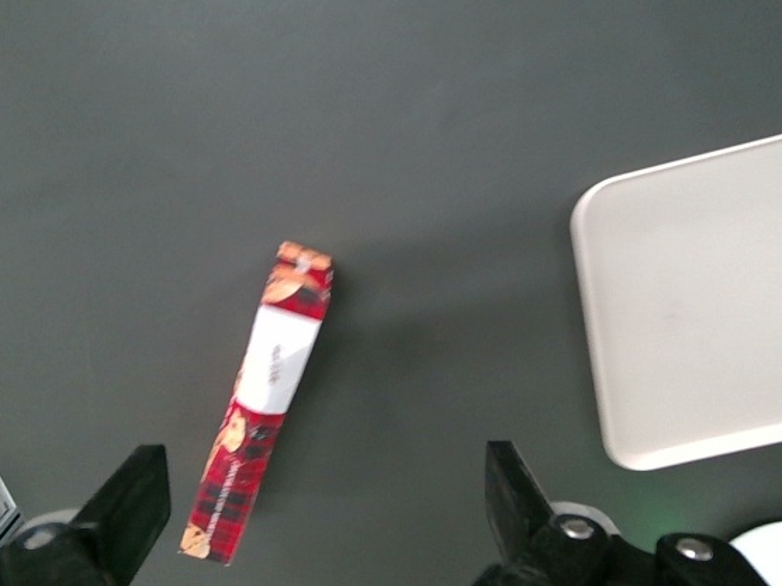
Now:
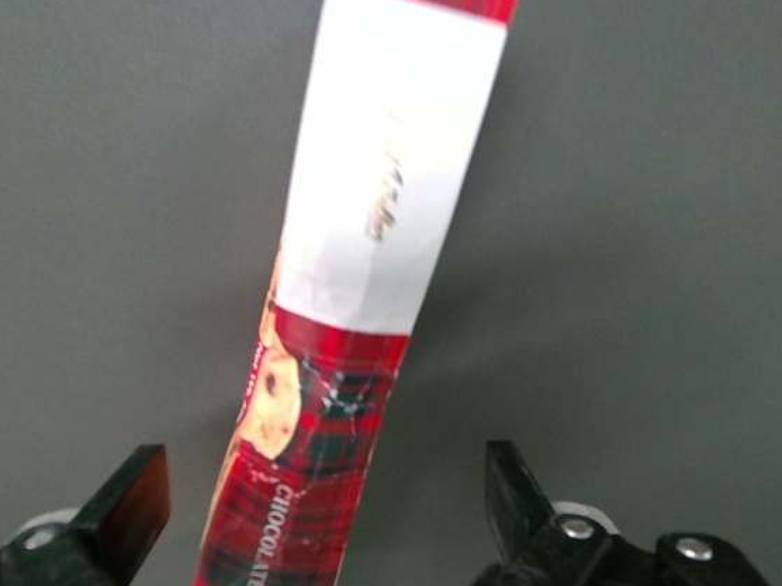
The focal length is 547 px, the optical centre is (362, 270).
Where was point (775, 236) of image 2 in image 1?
[460, 369]
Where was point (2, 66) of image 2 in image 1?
[116, 274]
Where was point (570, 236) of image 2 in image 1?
[365, 362]
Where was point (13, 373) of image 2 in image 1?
[106, 400]
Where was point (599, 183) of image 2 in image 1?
[378, 340]
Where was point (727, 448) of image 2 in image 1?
[442, 461]
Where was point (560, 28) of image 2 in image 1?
[360, 277]
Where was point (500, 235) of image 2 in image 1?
[332, 359]
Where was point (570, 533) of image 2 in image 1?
on the gripper
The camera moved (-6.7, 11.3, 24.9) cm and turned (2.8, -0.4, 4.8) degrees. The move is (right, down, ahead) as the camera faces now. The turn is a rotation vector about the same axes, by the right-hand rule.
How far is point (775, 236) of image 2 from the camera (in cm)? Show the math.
In image 1: (460, 369)
Lens distortion: small
Corrected for the turn = (460, 369) rotated by (-2.8, 0.4, -4.8) degrees = (474, 388)
Disparity in x = 474 - 775 = -301 px
Pixels from centre = 474 - 362 = 112 px
Depth = (focal length * move right - pixels from centre * move ahead) / disparity = (547 * (-6.7) - 112 * 24.9) / (-301) = (-3664.9 - 2788.8) / (-301) = -6453.7 / (-301) = 21.4 cm
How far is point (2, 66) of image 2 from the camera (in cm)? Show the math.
In image 1: (116, 274)
Lens distortion: small
Corrected for the turn = (116, 274) rotated by (-2.8, 0.4, -4.8) degrees = (122, 321)
Disparity in y = 321 - 66 = 255 px
Pixels from centre = 321 - 270 = 51 px
Depth = (focal length * move down - pixels from centre * move ahead) / disparity = (547 * 11.3 - 51 * 24.9) / 255 = (6181.1 - 1269.9) / 255 = 4911.2 / 255 = 19.3 cm
